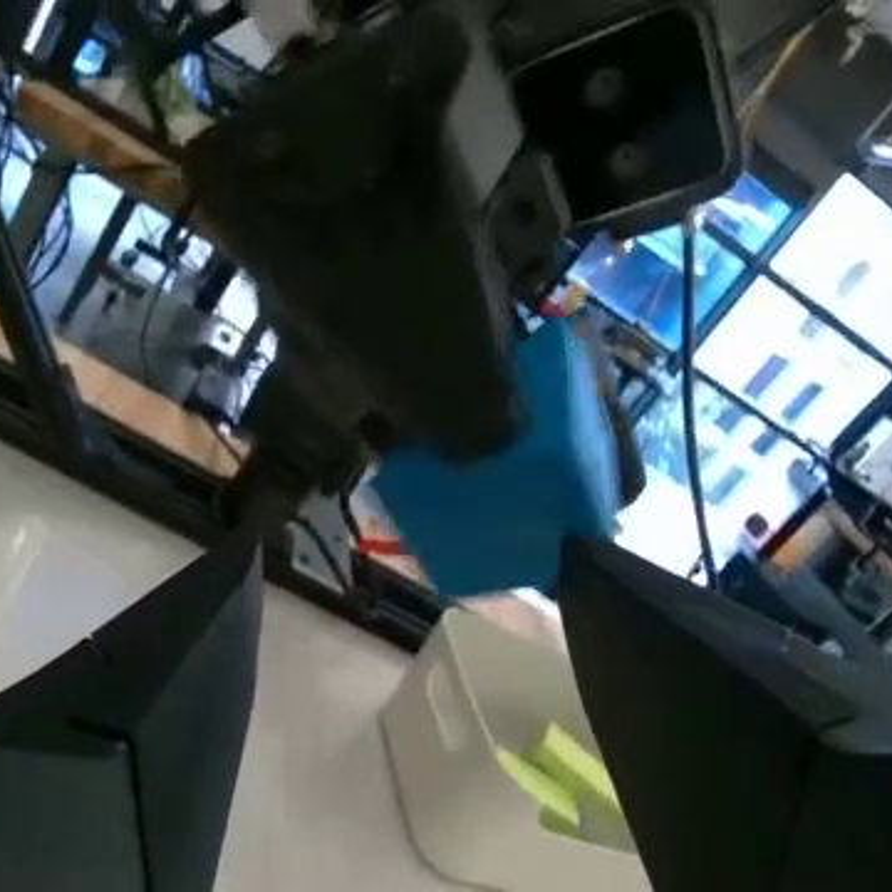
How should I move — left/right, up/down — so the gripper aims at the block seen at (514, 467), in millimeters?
Needs 10 mm to the right and 15 mm up to point at the block seen at (514, 467).
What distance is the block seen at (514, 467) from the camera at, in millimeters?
About 106 mm.
